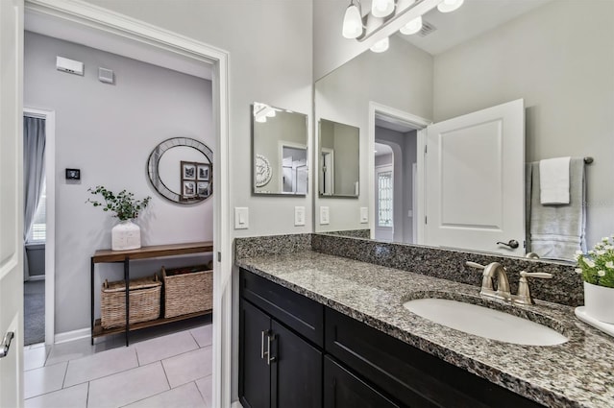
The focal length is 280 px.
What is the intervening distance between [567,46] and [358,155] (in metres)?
1.03

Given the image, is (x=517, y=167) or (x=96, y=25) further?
(x=96, y=25)

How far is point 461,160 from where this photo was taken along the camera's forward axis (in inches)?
46.3

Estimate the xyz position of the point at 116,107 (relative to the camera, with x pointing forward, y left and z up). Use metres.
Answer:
(2.68, 1.84, 0.94)

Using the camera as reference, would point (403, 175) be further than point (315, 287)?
Yes

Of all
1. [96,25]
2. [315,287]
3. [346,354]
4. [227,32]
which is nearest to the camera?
[346,354]

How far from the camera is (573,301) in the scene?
0.82 meters

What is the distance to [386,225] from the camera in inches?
59.2

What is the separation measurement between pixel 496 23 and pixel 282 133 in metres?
1.16

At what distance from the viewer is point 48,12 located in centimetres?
118

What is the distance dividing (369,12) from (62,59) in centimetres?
259

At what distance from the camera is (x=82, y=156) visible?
251cm

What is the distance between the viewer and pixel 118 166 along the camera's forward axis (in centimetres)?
268

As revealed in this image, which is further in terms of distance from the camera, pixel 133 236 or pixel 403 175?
pixel 133 236

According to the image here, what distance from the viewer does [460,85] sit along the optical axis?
3.85 ft

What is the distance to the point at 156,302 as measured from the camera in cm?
255

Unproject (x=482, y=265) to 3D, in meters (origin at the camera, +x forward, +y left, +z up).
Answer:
(1.02, -0.65, -0.23)

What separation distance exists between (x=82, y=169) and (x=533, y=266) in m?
3.25

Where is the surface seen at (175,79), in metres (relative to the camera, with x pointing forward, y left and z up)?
(3.02, 1.44, 1.36)

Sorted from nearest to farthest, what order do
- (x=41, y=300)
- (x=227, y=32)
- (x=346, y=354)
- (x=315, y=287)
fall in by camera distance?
1. (x=346, y=354)
2. (x=315, y=287)
3. (x=227, y=32)
4. (x=41, y=300)

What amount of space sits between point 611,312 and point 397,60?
1312 mm

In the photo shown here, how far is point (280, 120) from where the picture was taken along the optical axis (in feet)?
5.75

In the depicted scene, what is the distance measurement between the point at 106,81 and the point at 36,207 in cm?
325
